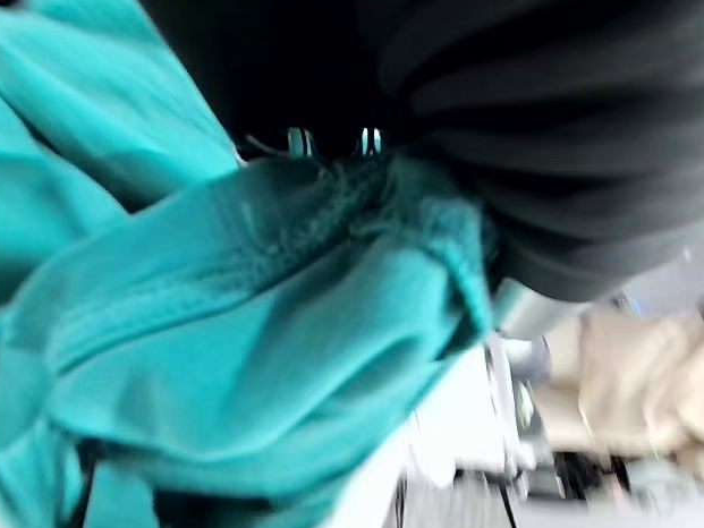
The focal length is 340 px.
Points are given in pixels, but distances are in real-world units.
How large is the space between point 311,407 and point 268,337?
19 mm

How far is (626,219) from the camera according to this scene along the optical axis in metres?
0.067

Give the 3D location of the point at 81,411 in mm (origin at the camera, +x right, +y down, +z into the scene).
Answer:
(-66, 36, 85)

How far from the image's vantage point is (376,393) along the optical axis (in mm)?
82

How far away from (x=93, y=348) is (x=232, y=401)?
40mm

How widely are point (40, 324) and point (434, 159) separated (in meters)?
0.112

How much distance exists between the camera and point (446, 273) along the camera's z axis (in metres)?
0.075

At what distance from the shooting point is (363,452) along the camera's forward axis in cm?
9.1

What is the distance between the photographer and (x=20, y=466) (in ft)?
0.291

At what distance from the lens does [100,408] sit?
8.5 cm

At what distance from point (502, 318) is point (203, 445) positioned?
0.084 m

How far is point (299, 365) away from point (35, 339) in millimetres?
76

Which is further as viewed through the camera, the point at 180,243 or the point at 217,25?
the point at 180,243

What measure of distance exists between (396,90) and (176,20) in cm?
4.3

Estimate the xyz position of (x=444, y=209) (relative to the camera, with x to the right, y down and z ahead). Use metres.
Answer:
(0.020, -0.012, 0.074)

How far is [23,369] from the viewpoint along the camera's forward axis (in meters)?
0.093

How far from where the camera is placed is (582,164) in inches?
2.41

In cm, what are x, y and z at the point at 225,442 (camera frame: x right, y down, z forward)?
(-2.9, 4.1, 7.8)

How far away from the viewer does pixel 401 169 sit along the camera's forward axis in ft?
0.261

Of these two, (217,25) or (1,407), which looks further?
(1,407)
